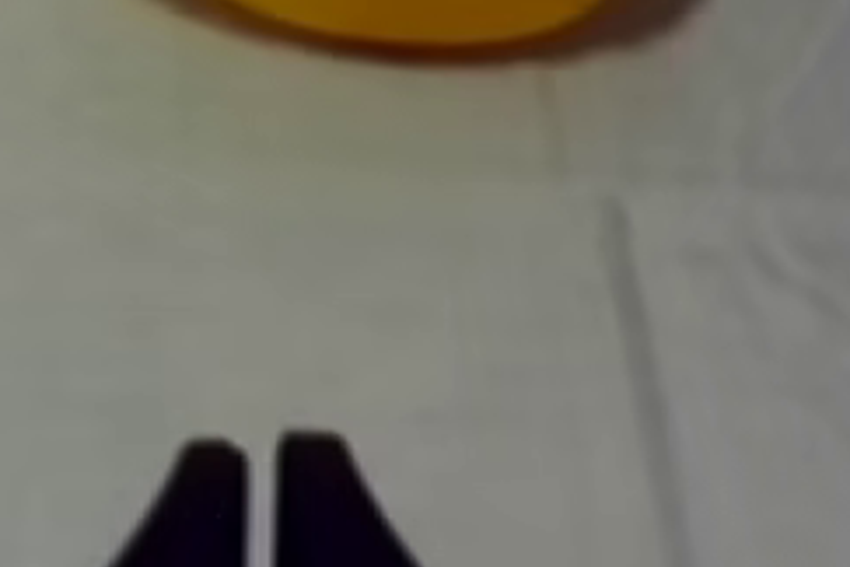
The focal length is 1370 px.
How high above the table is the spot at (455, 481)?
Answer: It's 0.0cm up.
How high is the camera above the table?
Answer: The camera is at 25.9cm.
